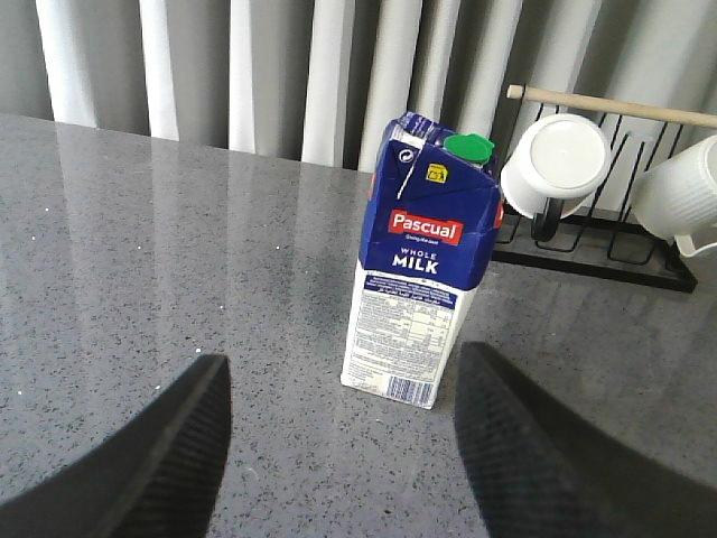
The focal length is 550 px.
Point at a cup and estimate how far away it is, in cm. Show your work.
Pixel: (558, 163)
Endpoints: (515, 209), (594, 123)
Size in the image = √((594 - 515)² + (209 - 123)²) = 117 px
Physical size ≈ 11.8 cm
Depth = focal length × physical size / size in the image = 550 × 11.8 / 117 = 55.5 cm
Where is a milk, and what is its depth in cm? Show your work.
Pixel: (434, 212)
Endpoints: (361, 246), (482, 276)
Size in the image = √((482 - 361)² + (276 - 246)²) = 125 px
Physical size ≈ 8.1 cm
Depth = focal length × physical size / size in the image = 550 × 8.1 / 125 = 35.6 cm
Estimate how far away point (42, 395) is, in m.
0.38
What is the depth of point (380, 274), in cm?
37.0
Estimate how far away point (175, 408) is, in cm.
8.8
